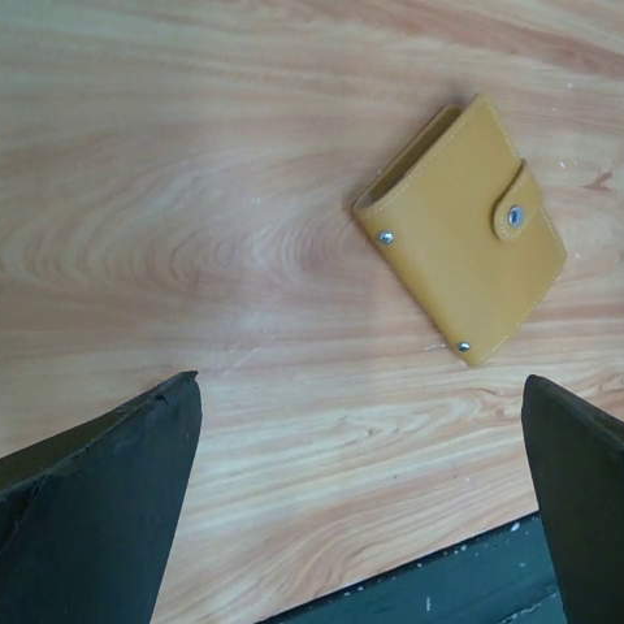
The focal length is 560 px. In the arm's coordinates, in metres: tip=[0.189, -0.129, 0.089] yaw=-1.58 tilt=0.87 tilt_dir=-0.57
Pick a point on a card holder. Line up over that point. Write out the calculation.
Card holder: pixel (453, 217)
Going straight down, the gripper lands at: (243, 326)
Offset right in the image ≈ 0.089 m
Offset up in the image ≈ 0.043 m
Image right, in the arm's axes = (cos(yaw), sin(yaw)) = (cos(-1.58), sin(-1.58)) = (-0.009, -1.000)
Image up, in the arm's axes = (-sin(yaw), cos(yaw)) = (1.000, -0.009)
Move = offset right * image right + offset up * image up = 0.089 * (-0.009, -1.000) + 0.043 * (1.000, -0.009) = (0.042, -0.089) m
New position = tip + move = (0.189, -0.129) + (0.042, -0.089) = (0.231, -0.218) m
Length of the move = sqrt(0.042^2 + (-0.089)^2) = 0.098 m
Lined up to begin with (within 0.02 m)? 0.098 >= 0.02, so no
